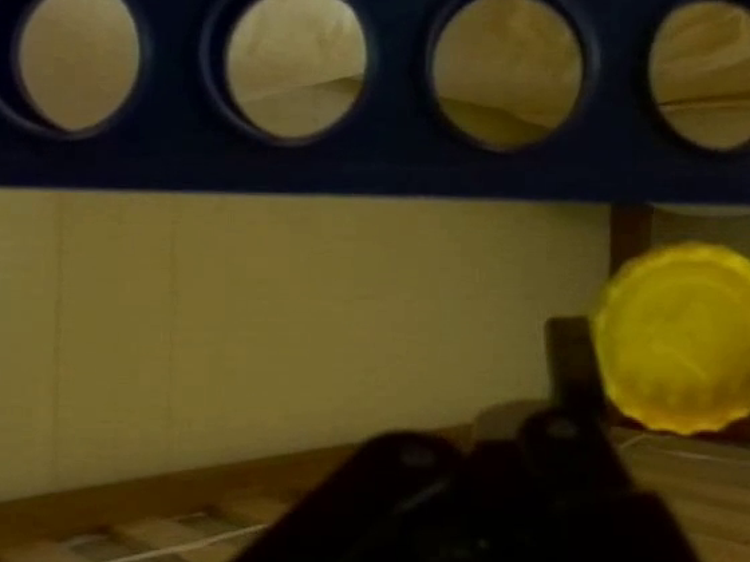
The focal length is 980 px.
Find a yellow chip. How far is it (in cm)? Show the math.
Position in the image: (691, 321)
Opposite edges: (679, 245), (706, 431)
Size in pixels = √((706 - 679)² + (431 - 245)²) = 188 px
Real size ≈ 3.1 cm
Distance from the camera = focal length · real size / size in pixels = 980 · 3.1 / 188 = 16.2 cm
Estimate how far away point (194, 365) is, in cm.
140.9
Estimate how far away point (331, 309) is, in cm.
157.6
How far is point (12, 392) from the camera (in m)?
1.23
